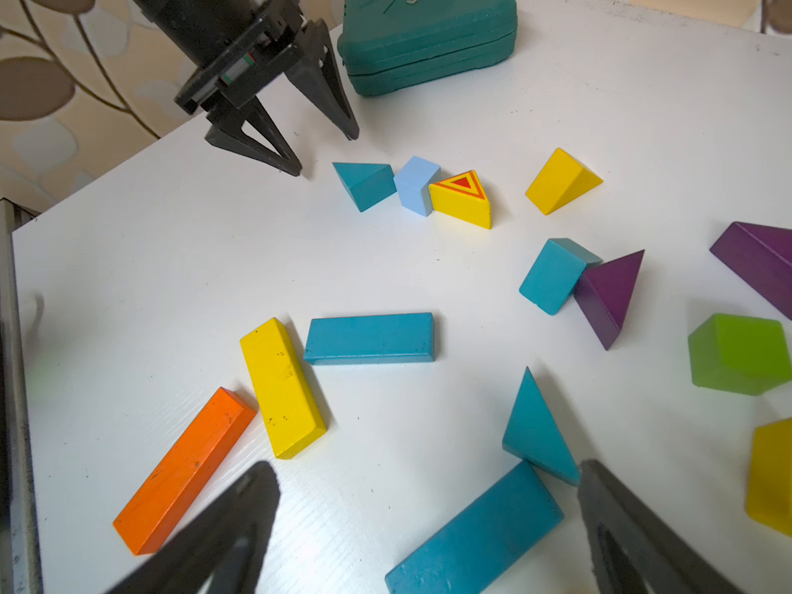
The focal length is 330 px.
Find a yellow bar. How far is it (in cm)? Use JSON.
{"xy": [282, 387], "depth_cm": 22.7}
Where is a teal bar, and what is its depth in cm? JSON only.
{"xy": [370, 337], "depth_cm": 23.0}
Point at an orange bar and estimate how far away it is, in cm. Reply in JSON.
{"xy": [184, 469], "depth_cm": 21.4}
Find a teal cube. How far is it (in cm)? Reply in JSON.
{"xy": [554, 276], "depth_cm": 22.3}
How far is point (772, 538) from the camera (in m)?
0.157
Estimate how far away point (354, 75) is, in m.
0.371
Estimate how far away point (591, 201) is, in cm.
26.8
